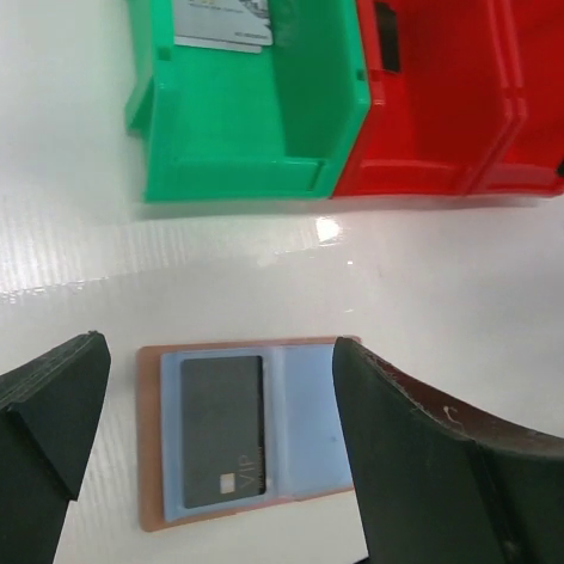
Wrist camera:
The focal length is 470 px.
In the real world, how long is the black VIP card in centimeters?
8.6 cm
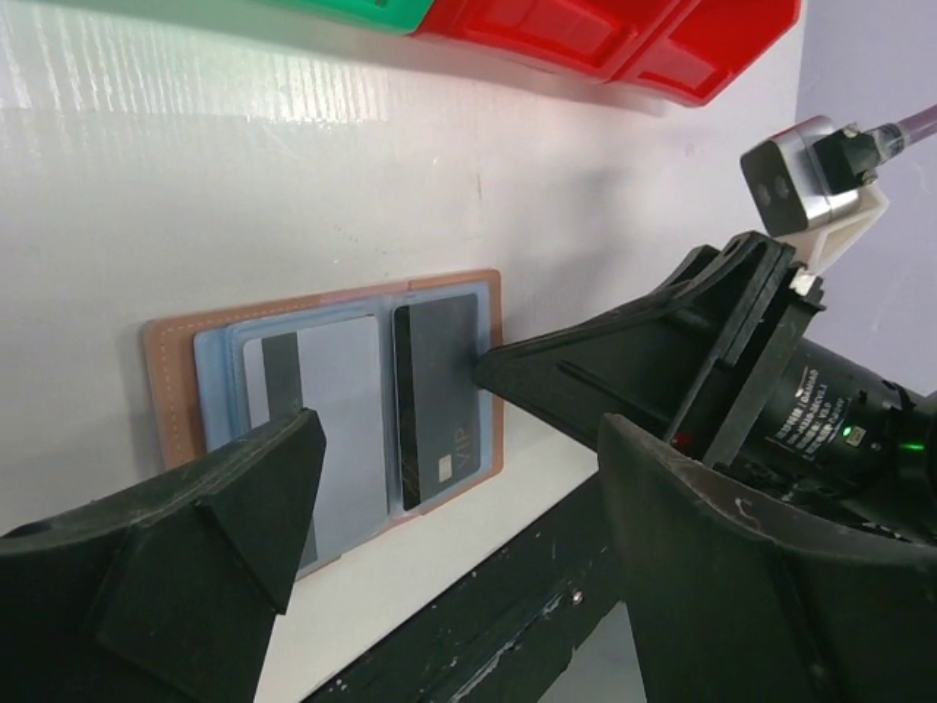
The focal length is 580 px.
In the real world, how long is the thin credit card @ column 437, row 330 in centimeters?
8.6 cm
